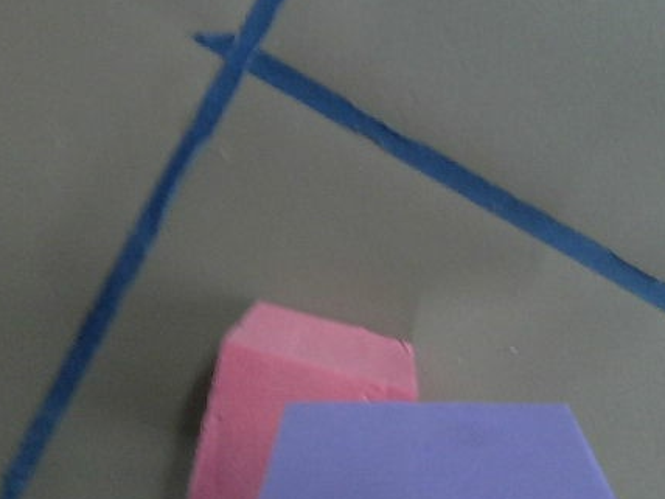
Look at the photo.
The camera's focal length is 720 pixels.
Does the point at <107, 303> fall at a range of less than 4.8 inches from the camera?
No
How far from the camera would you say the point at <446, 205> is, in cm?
It's roughly 27 centimetres from the lens.
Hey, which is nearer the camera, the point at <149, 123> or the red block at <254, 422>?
the red block at <254, 422>
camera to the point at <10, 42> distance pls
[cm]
Roughly 27 centimetres from the viewpoint.
